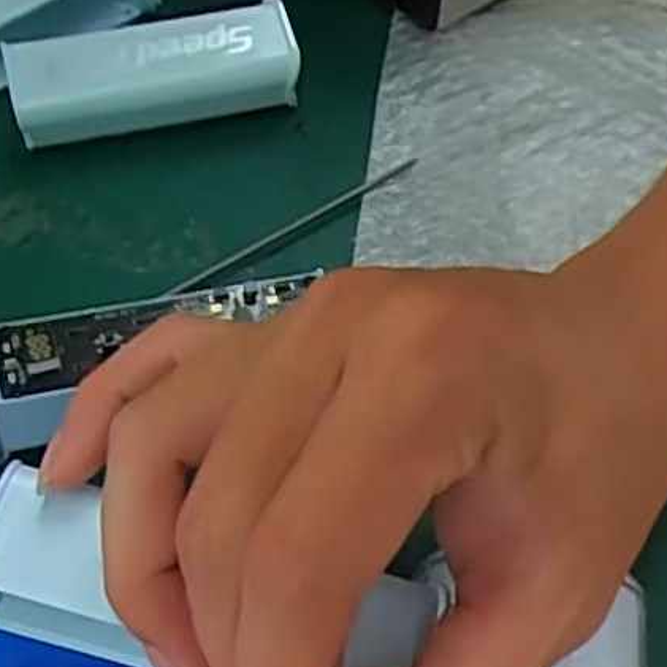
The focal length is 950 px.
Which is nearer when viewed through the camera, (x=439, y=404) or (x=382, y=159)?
(x=439, y=404)

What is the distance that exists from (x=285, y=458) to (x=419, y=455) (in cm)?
2.3

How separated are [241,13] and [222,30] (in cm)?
1.3

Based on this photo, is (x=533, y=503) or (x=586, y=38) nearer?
(x=533, y=503)

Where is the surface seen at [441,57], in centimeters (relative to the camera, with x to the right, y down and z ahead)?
(4.2, -10.7, 36.9)

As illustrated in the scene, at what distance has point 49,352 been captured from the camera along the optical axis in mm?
246

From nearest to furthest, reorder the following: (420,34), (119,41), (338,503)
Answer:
(338,503)
(119,41)
(420,34)

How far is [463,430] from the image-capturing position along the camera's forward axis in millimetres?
146

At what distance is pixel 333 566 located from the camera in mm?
140

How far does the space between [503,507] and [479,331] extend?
0.031 m

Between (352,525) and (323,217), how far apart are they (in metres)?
0.204

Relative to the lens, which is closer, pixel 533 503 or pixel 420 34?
pixel 533 503

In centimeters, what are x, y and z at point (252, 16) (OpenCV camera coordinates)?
(-2.9, -11.6, 35.0)

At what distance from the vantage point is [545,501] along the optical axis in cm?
15.8

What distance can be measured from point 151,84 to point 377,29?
11.2 centimetres

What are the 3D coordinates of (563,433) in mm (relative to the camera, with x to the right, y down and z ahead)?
(38, 16, 154)

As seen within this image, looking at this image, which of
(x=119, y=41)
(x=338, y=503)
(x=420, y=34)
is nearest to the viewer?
(x=338, y=503)

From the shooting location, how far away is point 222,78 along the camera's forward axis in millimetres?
348

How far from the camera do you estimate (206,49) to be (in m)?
0.345

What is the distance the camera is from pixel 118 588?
0.552 feet

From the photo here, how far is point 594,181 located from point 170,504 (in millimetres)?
233

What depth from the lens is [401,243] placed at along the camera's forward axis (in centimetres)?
32.2

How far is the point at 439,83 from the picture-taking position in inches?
14.33
